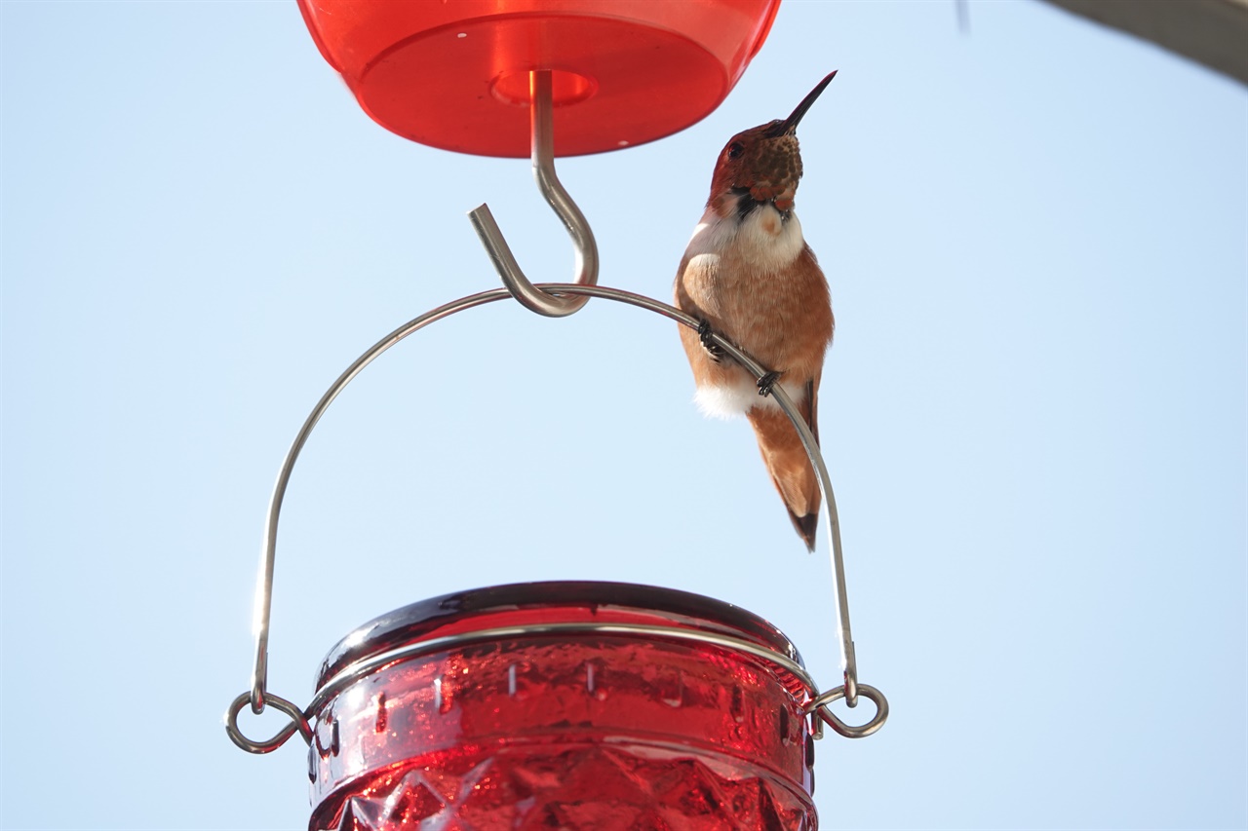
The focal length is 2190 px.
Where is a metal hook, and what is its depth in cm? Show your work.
Position in the image: (556, 203)
Edge pixels: (538, 70), (546, 315)
Size in the image = sqrt((546 - 538)**2 + (315 - 70)**2) = 245 px
True size ~ 4.4 cm
Distance = focal length * true size / size in the image = 2190 * 4.4 / 245 = 39.3 cm
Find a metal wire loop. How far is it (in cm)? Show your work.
Position in the image: (455, 308)
Edge pixels: (266, 533), (830, 493)
Size in the image = sqrt((830 - 266)**2 + (533 - 493)**2) = 565 px
True size ~ 9.6 cm
Distance = focal length * true size / size in the image = 2190 * 9.6 / 565 = 37.2 cm
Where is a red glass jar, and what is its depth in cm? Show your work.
Position in the image: (563, 714)
Edge pixels: (316, 718), (802, 714)
Size in the image = sqrt((802 - 316)**2 + (718 - 714)**2) = 486 px
True size ~ 7.4 cm
Distance = focal length * true size / size in the image = 2190 * 7.4 / 486 = 33.3 cm
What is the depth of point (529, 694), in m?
0.326
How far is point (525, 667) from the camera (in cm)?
32.8
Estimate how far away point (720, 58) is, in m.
0.408
